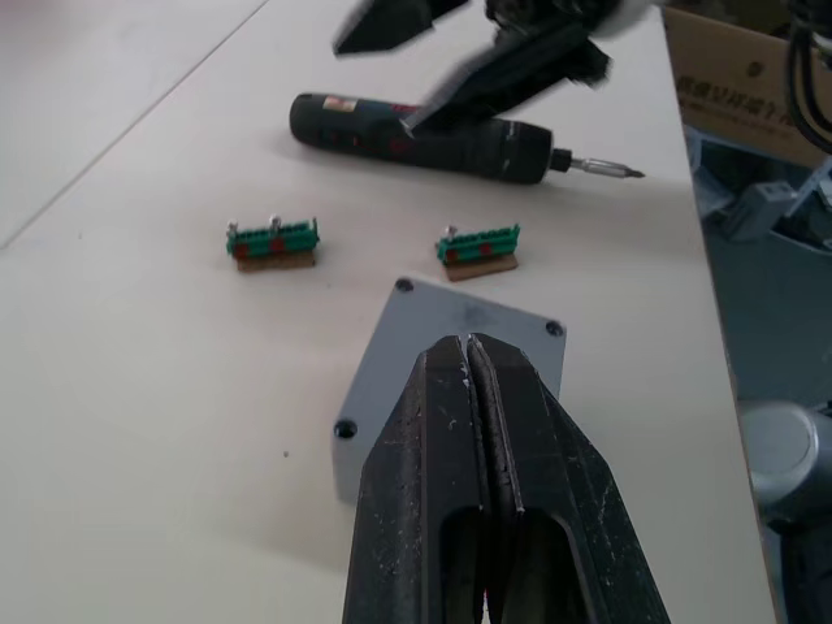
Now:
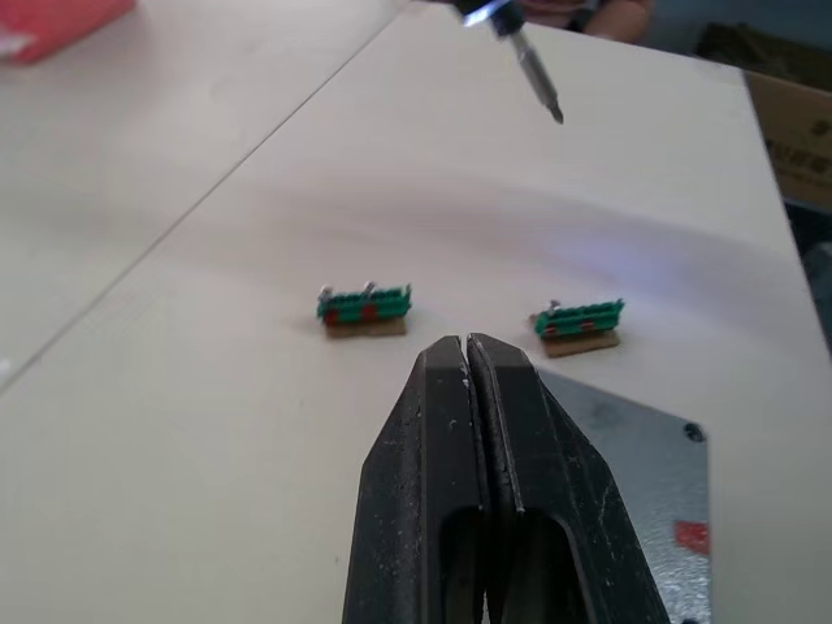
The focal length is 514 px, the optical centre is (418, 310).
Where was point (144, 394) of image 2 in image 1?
[57, 330]
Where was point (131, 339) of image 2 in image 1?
[43, 281]
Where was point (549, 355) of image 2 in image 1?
[450, 278]
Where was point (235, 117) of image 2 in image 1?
[147, 64]
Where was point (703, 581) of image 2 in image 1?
hidden
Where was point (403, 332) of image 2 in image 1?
[312, 263]
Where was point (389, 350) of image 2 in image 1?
[300, 283]
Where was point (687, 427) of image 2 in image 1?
[549, 324]
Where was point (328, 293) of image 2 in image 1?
[234, 228]
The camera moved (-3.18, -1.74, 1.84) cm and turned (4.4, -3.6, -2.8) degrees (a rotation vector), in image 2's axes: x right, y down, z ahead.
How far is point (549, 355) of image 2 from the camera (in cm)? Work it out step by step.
In image 1: (450, 278)
Lens distortion: small
Corrected for the turn = (450, 278) rotated by (-4.4, 3.6, 2.8) degrees = (483, 320)
Shift in x = 483 - 549 = -66 px
Pixels from centre = 483 - 418 = 65 px
Depth = (focal length * move right - pixels from centre * move ahead) / shift = (514 * (-3.18) - 65 * 1.84) / (-66) = (-1634.52 - 119.6) / (-66) = -1754.12 / (-66) = 26.6 cm
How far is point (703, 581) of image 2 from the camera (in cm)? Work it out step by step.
In image 1: hidden, so can't triangulate
Estimated depth: about 14.6 cm
